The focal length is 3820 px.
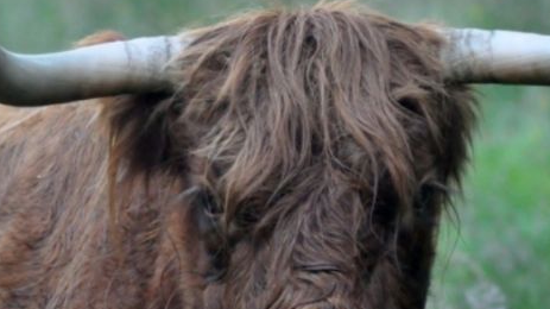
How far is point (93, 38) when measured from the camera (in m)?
8.19

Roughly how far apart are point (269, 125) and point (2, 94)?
1.75 ft

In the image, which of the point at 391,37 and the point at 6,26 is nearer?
the point at 391,37

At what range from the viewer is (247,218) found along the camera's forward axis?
7531 millimetres

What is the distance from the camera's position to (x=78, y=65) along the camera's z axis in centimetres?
772

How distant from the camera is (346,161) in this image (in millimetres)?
7520

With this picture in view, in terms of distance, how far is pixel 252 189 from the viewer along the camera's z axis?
24.5 feet

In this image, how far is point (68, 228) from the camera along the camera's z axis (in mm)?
8470

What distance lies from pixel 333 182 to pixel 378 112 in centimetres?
26

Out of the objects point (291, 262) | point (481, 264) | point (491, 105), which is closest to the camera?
point (291, 262)

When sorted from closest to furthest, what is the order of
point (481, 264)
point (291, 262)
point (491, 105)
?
point (291, 262) → point (481, 264) → point (491, 105)

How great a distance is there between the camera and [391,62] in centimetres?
794

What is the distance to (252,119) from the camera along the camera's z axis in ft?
25.1

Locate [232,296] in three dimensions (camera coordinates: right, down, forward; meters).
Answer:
(-0.09, 0.28, 7.59)

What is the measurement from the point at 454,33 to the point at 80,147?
38.6 inches

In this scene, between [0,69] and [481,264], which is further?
[481,264]

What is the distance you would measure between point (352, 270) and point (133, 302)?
3.09ft

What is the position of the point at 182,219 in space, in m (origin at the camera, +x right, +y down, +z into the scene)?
(-0.19, 0.14, 7.98)

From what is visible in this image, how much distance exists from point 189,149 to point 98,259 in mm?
461

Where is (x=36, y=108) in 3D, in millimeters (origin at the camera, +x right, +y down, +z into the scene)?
(-569, -109, 9107)

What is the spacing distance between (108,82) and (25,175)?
99cm

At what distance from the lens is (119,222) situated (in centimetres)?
826

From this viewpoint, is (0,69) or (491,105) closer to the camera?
(0,69)
